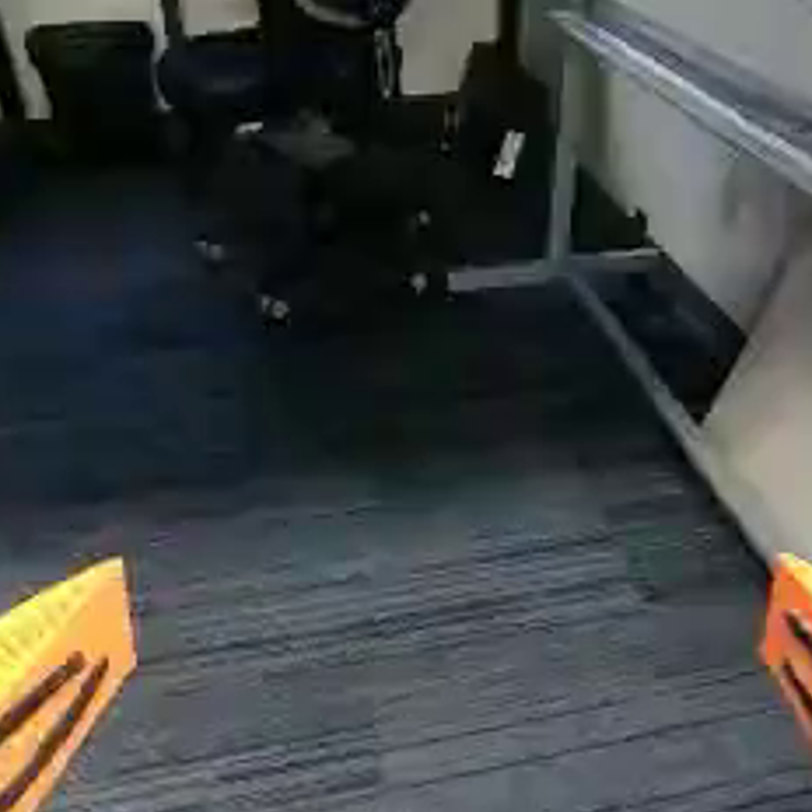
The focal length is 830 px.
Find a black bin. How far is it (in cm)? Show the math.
Pixel: (96, 68)
Endpoints: (88, 21), (101, 161)
Size in pixels = √((101 - 88)² + (161 - 21)²) = 141 px
Real size ≈ 42.8 cm
Depth = focal length × real size / size in pixels = 830 × 42.8 / 141 = 251.9 cm
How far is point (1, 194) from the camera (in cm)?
257.0
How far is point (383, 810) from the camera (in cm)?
103.7
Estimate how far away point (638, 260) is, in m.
2.05
